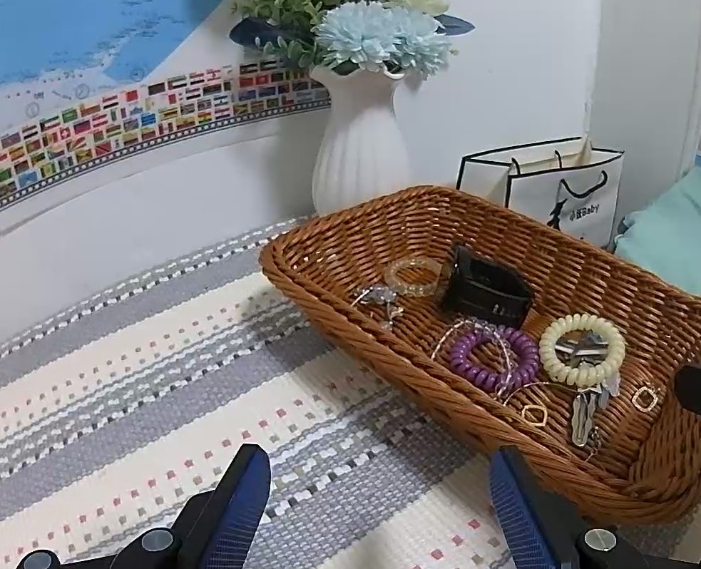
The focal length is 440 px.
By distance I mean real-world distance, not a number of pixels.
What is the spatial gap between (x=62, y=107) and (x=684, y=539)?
51.8 centimetres

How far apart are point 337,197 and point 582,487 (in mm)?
297

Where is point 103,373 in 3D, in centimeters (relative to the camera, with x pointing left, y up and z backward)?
(18.9, -6.1, -29.1)

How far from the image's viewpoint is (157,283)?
371 mm

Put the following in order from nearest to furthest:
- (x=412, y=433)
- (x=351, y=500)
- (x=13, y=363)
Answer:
1. (x=351, y=500)
2. (x=412, y=433)
3. (x=13, y=363)

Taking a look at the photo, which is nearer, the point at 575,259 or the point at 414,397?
the point at 414,397

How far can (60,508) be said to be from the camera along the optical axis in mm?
195

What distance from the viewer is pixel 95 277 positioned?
360 millimetres

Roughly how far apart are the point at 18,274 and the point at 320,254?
0.275 m

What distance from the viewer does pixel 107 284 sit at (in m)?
0.370

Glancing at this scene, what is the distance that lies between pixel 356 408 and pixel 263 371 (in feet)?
0.237

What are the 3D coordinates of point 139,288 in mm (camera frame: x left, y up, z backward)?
(190, 1, -364)

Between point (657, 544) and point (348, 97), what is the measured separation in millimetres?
374

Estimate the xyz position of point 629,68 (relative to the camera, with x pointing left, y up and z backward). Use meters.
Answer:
(-0.483, 0.407, -0.605)

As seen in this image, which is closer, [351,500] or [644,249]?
[351,500]

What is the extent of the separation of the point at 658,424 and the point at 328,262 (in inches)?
9.79

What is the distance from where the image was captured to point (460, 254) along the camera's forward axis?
0.914 ft

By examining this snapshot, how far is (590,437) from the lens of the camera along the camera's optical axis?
203mm

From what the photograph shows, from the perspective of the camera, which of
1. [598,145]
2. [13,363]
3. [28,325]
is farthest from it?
[598,145]

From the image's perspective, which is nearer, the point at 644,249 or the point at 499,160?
the point at 644,249

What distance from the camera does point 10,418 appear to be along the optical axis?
0.820 ft

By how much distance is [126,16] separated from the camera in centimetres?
28.0

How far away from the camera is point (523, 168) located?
59.9 cm
